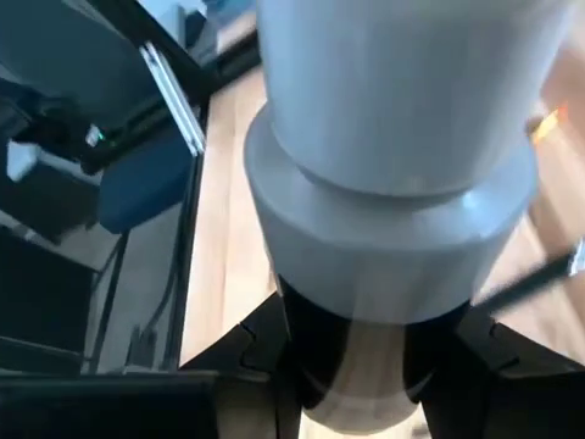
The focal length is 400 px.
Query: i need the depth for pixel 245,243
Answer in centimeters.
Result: 40.0
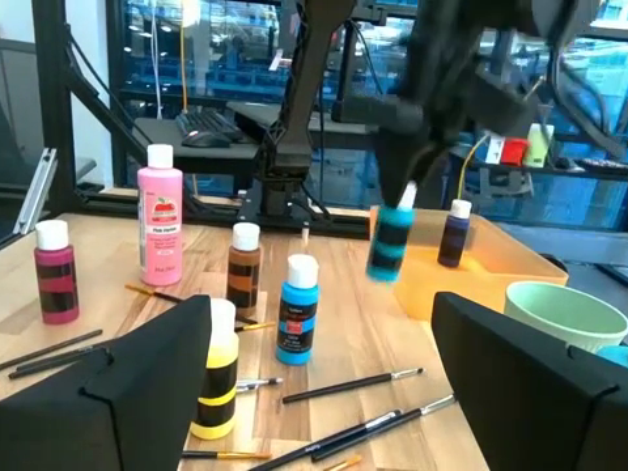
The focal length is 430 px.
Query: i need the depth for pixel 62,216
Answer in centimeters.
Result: 68.6
